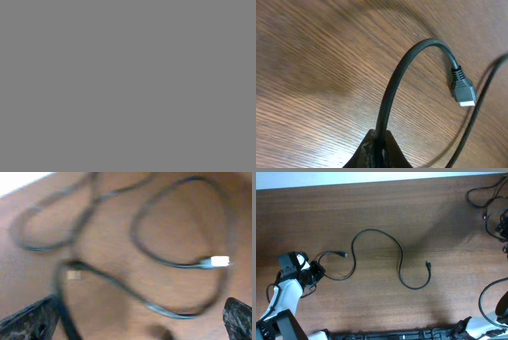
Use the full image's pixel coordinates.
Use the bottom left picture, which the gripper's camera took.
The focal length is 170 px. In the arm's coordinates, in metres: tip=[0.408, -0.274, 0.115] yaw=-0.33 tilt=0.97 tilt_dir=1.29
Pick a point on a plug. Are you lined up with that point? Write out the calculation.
Plug: pixel (218, 262)
Where the gripper would land, going straight down: (149, 327)
Error right in the picture ≈ 0.096 m
Error up in the picture ≈ 0.080 m
Picture right, in the arm's axes = (cos(yaw), sin(yaw)) = (cos(-0.33), sin(-0.33)) = (0.946, -0.324)
Picture up, in the arm's axes = (-sin(yaw), cos(yaw)) = (0.324, 0.946)
Move = error right × picture right + error up × picture up = 0.096 × (0.946, -0.324) + 0.080 × (0.324, 0.946) = (0.117, 0.045) m
Goal = tip + move = (0.408, -0.274) + (0.117, 0.045) = (0.525, -0.229) m
Length of the move = √(0.117² + 0.045²) = 0.125 m
Lined up (within 0.02 m)? 0.125 ≥ 0.02, so no
